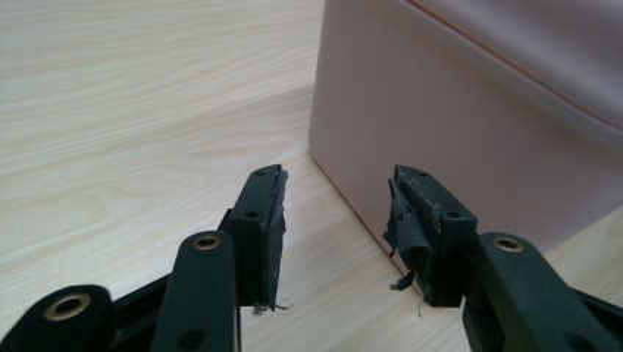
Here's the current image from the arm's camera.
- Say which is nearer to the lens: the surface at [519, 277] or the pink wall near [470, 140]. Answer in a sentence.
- Between the surface at [519, 277] and the pink wall near [470, 140], the one more in the foreground is the surface at [519, 277].
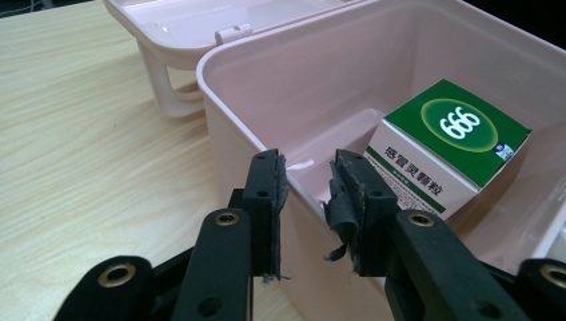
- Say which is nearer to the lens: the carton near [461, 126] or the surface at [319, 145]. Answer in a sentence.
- Between the carton near [461, 126] and the surface at [319, 145], the one more in the foreground is the carton near [461, 126].
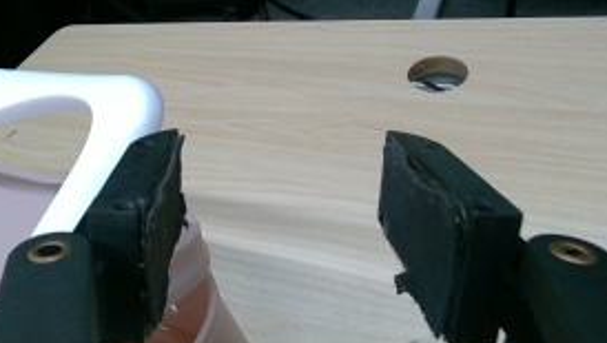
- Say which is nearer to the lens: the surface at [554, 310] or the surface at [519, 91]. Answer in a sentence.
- Between the surface at [554, 310] and the surface at [519, 91], the one more in the foreground is the surface at [554, 310].
